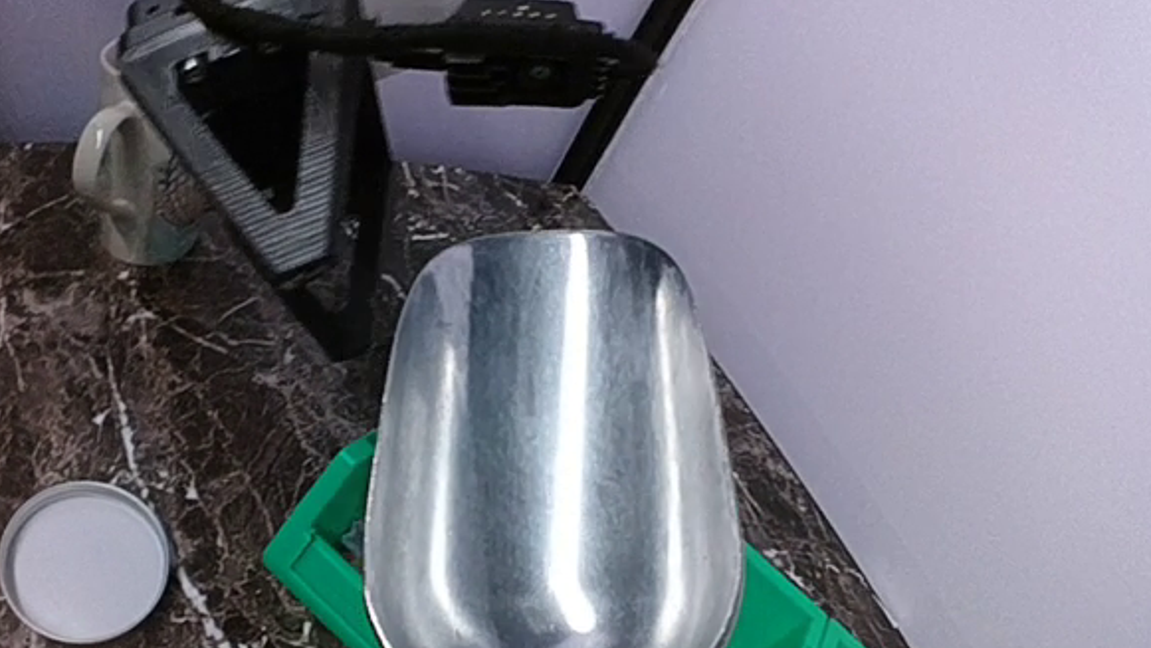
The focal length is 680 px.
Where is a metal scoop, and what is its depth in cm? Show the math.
Pixel: (553, 538)
Endpoints: (367, 565), (741, 565)
Span in pixels = 741 − 367 = 374 px
True span ≈ 6.3 cm
Depth = focal length × true span ÷ span in pixels = 680 × 6.3 ÷ 374 = 11.5 cm
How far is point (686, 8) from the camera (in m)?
0.665
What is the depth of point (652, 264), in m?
0.138
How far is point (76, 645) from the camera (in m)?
0.241
